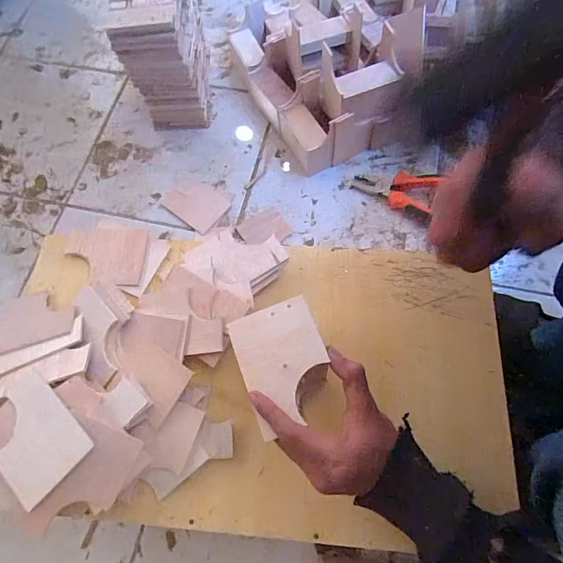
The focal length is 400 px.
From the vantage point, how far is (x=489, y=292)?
0.436 m

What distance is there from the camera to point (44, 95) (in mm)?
752

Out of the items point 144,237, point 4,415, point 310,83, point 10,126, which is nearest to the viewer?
point 4,415

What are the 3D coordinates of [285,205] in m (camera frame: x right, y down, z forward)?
(0.007, -0.125, 0.651)

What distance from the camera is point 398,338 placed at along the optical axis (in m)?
0.428

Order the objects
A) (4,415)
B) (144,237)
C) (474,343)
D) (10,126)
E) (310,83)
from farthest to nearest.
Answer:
(10,126) → (310,83) → (144,237) → (474,343) → (4,415)

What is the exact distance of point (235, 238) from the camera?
2.067 feet

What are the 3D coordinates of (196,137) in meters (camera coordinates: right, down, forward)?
(-0.152, -0.258, 0.708)

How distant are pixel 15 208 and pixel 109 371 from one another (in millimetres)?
439

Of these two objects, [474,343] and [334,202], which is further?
[334,202]

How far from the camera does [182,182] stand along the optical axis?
0.673 m

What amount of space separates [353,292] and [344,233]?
202 millimetres

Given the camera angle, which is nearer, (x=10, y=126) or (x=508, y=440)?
(x=508, y=440)

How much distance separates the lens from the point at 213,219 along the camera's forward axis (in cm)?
64.7

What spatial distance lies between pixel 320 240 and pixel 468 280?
9.53 inches

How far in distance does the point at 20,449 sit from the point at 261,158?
1.747 feet

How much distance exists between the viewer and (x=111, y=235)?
0.474 m

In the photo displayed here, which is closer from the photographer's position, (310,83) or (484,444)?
(484,444)

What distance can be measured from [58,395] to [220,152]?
0.477 meters

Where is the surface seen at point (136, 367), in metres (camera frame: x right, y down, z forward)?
(-0.149, 0.088, 0.406)

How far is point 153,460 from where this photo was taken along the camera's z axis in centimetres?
36.6

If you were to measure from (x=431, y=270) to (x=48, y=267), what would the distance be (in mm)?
453

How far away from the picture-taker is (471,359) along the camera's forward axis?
413mm
